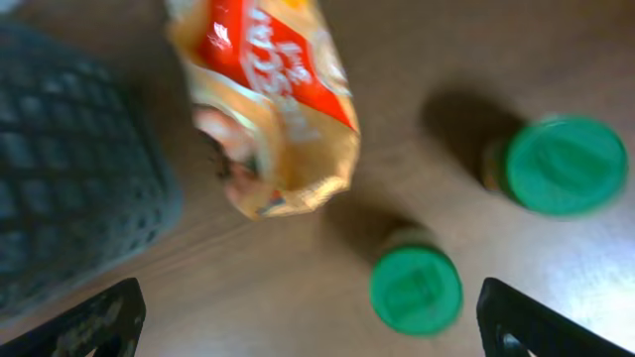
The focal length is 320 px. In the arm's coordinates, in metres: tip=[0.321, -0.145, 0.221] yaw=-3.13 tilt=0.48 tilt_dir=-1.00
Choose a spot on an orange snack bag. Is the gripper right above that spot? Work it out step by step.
Orange snack bag: at (254, 44)
Going straight down, the gripper lands at: (377, 207)
Error right in the picture ≈ -0.073 m
Error up in the picture ≈ 0.121 m
Picture right, in the arm's axes = (cos(yaw), sin(yaw)) = (cos(-3.13), sin(-3.13)) = (-1.000, -0.012)
Picture up, in the arm's axes = (-sin(yaw), cos(yaw)) = (0.012, -1.000)
Move = error right * picture right + error up * picture up = -0.073 * (-1.000, -0.012) + 0.121 * (0.012, -1.000) = (0.074, -0.120) m
Goal = tip + move = (0.321, -0.145) + (0.074, -0.120) = (0.395, -0.265) m
Distance to move = sqrt(0.074^2 + (-0.120)^2) = 0.141 m
Lined up (within 0.02 m)? 0.141 >= 0.02, so no
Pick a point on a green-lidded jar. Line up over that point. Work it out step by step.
Green-lidded jar: at (557, 168)
Going straight down, the gripper lands at: (377, 207)
Error right in the picture ≈ 0.119 m
Error up in the picture ≈ 0.040 m
Picture right, in the arm's axes = (cos(yaw), sin(yaw)) = (cos(-3.13), sin(-3.13)) = (-1.000, -0.012)
Picture up, in the arm's axes = (-sin(yaw), cos(yaw)) = (0.012, -1.000)
Move = error right * picture right + error up * picture up = 0.119 * (-1.000, -0.012) + 0.040 * (0.012, -1.000) = (-0.119, -0.041) m
Goal = tip + move = (0.321, -0.145) + (-0.119, -0.041) = (0.202, -0.186) m
Distance to move = sqrt((-0.119)^2 + (-0.041)^2) = 0.126 m
Already lined up (within 0.02 m)? 0.126 >= 0.02, so no
